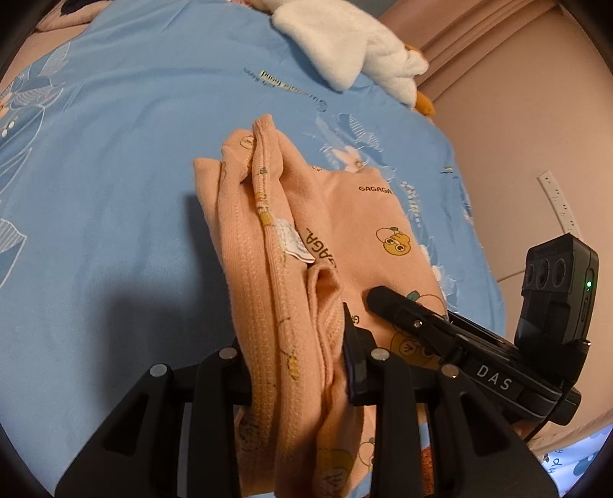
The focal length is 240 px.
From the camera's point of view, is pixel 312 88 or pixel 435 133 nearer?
pixel 312 88

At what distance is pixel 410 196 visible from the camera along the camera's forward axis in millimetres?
400

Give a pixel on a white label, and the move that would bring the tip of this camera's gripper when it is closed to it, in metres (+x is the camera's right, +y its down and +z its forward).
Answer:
[293, 243], offset (-0.006, -0.038, -0.031)

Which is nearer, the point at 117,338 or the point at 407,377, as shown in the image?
the point at 407,377

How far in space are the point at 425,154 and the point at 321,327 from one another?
2.098ft

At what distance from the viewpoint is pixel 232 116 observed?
24.0 cm

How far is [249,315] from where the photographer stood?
3.05 inches

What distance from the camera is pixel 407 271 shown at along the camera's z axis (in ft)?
0.524

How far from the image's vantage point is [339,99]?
1.437 ft

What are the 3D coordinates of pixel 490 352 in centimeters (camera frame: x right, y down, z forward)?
(8.7, 4.8, 7.8)

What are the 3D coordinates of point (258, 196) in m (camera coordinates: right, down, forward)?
(-0.022, -0.025, 0.105)

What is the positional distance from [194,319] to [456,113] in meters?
1.700

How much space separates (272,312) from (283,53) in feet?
1.705

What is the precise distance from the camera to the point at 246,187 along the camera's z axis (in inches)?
4.23

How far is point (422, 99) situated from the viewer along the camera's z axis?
2.287ft

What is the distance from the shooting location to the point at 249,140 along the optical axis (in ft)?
0.433

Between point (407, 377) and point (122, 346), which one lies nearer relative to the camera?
point (407, 377)

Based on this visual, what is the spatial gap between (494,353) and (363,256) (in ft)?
0.365

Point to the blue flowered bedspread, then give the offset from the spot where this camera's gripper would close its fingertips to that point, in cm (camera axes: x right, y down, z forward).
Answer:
(115, 172), offset (-15.8, -9.9, 0.7)
